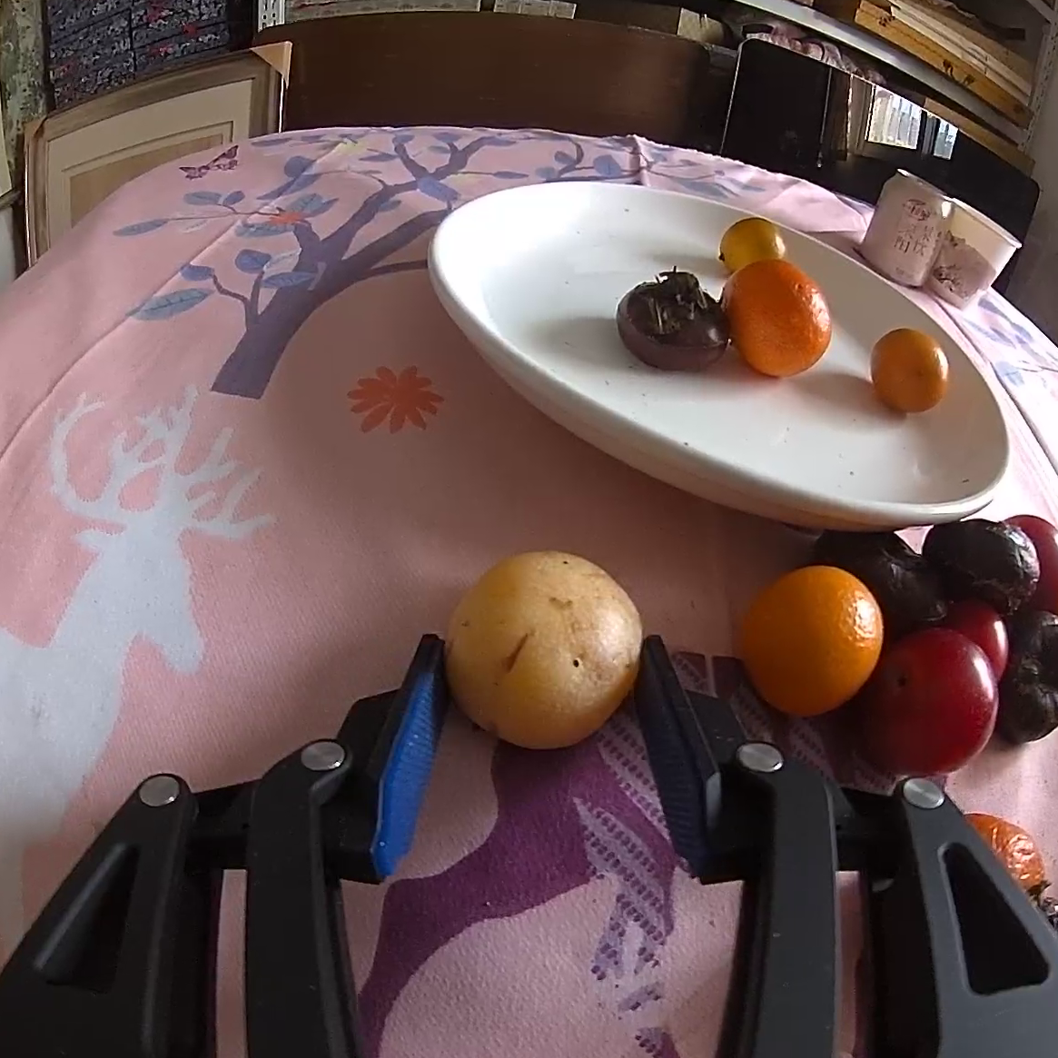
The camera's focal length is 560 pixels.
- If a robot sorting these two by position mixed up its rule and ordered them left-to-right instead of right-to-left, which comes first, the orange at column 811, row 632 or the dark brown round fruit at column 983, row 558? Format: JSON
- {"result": "the orange"}
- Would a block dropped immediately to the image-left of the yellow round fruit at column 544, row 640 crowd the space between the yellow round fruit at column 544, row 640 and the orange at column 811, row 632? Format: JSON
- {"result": "no"}
